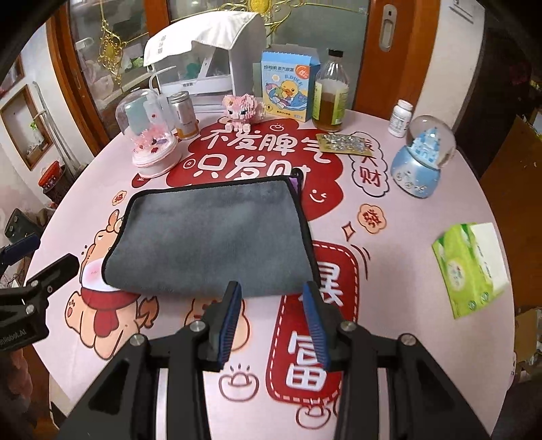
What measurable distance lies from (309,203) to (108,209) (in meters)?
0.388

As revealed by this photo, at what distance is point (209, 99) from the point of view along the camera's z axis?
46.5 cm

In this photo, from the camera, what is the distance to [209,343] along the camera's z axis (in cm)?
7.3

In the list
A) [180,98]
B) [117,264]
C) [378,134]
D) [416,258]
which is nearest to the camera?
[117,264]

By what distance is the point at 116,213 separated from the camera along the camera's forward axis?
315mm

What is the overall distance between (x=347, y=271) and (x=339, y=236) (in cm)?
5.4

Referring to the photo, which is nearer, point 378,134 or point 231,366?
point 231,366

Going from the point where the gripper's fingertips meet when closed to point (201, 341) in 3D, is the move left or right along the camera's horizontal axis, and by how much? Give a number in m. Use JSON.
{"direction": "left", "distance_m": 0.030}

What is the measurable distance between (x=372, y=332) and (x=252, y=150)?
1.237 feet

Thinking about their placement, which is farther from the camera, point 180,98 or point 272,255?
point 180,98

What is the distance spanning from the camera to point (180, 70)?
394 mm

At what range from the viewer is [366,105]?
503 mm

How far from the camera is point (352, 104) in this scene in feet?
1.723

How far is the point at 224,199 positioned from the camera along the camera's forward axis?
310 mm

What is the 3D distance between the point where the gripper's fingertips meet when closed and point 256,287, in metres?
0.103

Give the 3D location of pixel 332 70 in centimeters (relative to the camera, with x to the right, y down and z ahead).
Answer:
(12.3, -32.8, 31.1)

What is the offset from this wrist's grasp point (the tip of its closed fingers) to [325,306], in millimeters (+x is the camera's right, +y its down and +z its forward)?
(25, 0, -33)

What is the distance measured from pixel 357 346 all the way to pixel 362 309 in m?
0.189

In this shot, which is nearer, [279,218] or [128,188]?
[279,218]

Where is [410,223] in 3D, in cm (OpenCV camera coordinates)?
(23.6, -1.6, 29.5)

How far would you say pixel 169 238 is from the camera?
0.892ft

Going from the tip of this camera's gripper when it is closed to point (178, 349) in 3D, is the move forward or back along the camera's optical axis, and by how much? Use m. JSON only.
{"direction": "back", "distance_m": 0.066}

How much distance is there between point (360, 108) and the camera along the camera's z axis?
521mm

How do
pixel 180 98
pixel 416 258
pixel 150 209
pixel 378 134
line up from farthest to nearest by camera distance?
1. pixel 378 134
2. pixel 180 98
3. pixel 150 209
4. pixel 416 258

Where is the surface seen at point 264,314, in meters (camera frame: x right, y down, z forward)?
(-0.009, 0.095, 0.229)

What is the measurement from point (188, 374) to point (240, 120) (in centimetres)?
46.9

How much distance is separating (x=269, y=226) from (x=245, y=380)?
0.648ft
